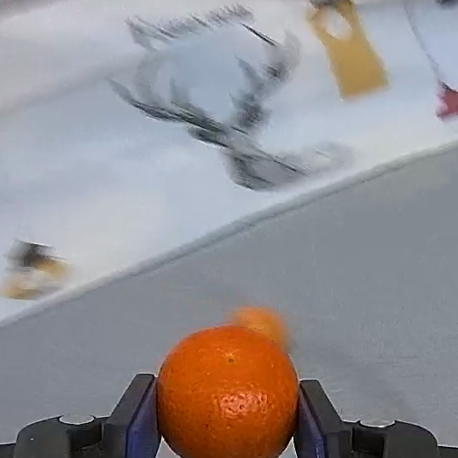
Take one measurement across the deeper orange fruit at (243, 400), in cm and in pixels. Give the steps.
Real span ≈ 2.9 cm
Endpoints: (157, 400), (297, 400)
Span in pixels = 297 - 157 = 140 px
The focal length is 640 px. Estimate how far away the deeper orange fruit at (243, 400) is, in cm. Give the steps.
Distance from the camera = focal length * real span / span in pixels = 640 * 2.9 / 140 = 13.3 cm
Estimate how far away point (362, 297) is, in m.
0.45
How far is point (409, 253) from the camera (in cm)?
47.7
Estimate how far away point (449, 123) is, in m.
0.64
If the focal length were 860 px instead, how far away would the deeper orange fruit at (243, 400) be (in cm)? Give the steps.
Distance from the camera = focal length * real span / span in pixels = 860 * 2.9 / 140 = 17.8 cm
